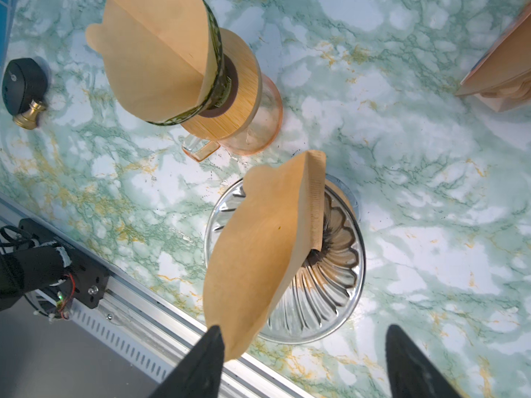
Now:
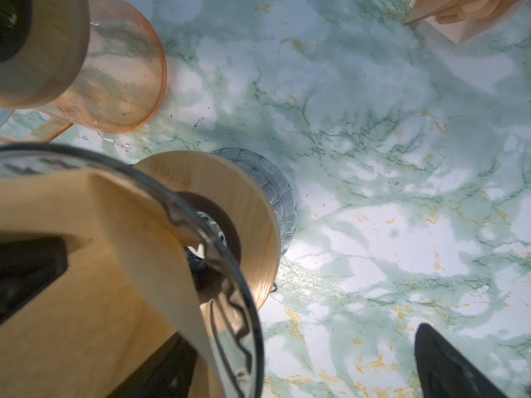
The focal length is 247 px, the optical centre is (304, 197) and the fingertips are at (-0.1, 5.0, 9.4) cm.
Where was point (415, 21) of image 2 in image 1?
[464, 95]
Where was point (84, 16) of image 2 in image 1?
[260, 95]
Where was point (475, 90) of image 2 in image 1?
[511, 147]
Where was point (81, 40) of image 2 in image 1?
[256, 107]
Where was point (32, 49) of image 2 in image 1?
[233, 111]
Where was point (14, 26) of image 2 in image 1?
[226, 99]
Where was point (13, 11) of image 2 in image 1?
[228, 92]
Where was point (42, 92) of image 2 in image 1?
[233, 134]
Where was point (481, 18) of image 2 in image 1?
[515, 98]
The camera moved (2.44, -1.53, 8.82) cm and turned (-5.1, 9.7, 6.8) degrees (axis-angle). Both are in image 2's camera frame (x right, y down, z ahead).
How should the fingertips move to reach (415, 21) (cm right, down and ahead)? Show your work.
Same point in image 1: (464, 95)
Lens distortion: small
Corrected for the turn = (464, 95) rotated by (5.1, -9.7, -6.8) degrees = (402, 63)
Parallax in y = 63 − 21 = 42 px
Pixels from centre = 63 − 197 = -134 px
Depth = (focal length × move down − pixels from centre × move ahead) ÷ parallax = (247 × (-1.53) − (-134) × 8.82) ÷ 42 = (-377.91 − (-1181.88)) ÷ 42 = 803.97 ÷ 42 = 19.1 cm
Right of the camera ≈ 8.5 cm
Down from the camera ≈ -12.8 cm
Offset = (right, down, depth) − fingertips = (8.5, -12.8, 19.1) − (-0.1, 5.0, 9.4) = (8.6, -17.8, 9.7) cm
Would closing now pinch that exact spot? no
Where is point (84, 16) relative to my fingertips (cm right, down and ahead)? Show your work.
Same point in image 1: (260, 95)
Lens distortion: small
Corrected for the turn = (260, 95) rotated by (5.1, -9.7, -6.8) degrees = (198, 71)
Parallax in x = 198 − 84 = 114 px
Pixels from centre = 198 − 304 = -106 px
Depth = (focal length × move right − pixels from centre × move ahead) ÷ parallax = (247 × 2.44 − (-106) × 8.82) ÷ 114 = (602.68 − (-934.92)) ÷ 114 = 1537.6 ÷ 114 = 13.5 cm
Right of the camera ≈ -12.2 cm
Down from the camera ≈ -9.3 cm
Offset = (right, down, depth) − fingertips = (-12.2, -9.3, 13.5) − (-0.1, 5.0, 9.4) = (-12.1, -14.3, 4.1) cm
Would closing now pinch that exact spot? no
